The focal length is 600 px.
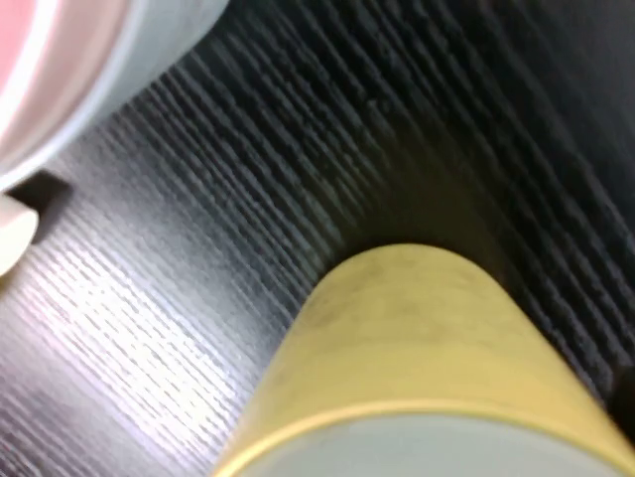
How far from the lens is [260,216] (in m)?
0.182

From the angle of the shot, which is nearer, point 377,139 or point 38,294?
point 377,139

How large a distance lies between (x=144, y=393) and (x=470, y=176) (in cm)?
13.4

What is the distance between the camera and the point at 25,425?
226mm

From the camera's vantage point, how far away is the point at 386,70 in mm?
163

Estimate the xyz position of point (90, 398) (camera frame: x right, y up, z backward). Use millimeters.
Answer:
(-79, -56, -218)

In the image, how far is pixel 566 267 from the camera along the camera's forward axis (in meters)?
0.179

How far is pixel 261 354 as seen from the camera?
0.202 metres

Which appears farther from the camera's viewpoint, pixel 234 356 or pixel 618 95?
pixel 234 356

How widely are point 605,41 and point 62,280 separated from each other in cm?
17.6

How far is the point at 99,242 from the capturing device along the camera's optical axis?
0.193m

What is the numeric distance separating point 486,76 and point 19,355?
0.180 m

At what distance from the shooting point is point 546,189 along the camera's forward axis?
170 millimetres

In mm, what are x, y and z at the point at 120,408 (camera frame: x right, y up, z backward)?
(-68, -59, -218)

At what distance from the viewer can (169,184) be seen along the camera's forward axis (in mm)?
182

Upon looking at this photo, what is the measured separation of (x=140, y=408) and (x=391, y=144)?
13.0 cm

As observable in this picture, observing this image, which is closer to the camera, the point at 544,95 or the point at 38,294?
the point at 544,95

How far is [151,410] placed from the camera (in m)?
0.217

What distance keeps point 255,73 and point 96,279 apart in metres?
0.087

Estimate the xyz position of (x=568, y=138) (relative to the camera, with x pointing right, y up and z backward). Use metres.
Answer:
(0.070, 0.029, -0.164)

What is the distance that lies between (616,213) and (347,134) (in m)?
0.079
